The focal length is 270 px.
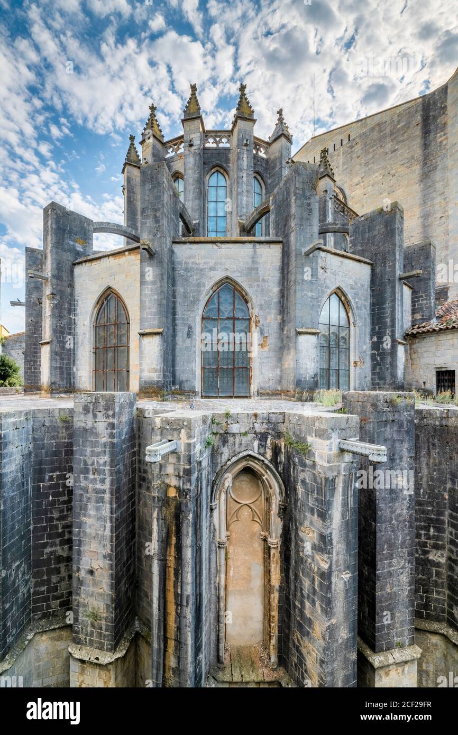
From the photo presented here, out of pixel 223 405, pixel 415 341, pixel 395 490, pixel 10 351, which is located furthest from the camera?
pixel 10 351

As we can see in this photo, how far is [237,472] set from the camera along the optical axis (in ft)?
17.4

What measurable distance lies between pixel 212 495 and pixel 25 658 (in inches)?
184

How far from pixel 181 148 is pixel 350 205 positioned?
1294 centimetres

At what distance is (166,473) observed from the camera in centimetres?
405

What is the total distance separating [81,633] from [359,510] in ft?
18.5

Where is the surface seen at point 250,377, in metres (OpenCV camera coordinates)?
(0.79, 0.38, 10.09)

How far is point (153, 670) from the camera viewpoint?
157 inches

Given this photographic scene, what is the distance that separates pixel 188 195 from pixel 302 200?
7927 mm

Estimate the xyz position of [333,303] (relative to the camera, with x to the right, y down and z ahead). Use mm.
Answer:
(4172, -2533, 10883)

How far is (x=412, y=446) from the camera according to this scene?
5.20 metres

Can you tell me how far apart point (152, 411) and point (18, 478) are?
105 inches

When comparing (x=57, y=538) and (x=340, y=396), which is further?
(x=340, y=396)

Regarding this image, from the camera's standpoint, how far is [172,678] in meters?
3.92

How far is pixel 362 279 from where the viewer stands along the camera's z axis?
37.0 ft

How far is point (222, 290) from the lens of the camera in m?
10.2

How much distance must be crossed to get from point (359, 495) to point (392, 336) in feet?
25.3

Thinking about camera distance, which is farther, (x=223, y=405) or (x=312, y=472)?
(x=223, y=405)

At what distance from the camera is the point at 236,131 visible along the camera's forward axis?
1401cm

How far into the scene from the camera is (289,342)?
944cm

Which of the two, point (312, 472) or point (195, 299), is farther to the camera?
point (195, 299)

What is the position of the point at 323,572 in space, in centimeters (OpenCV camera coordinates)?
(141, 306, 407)

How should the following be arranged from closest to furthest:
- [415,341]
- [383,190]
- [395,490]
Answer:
[395,490] → [415,341] → [383,190]
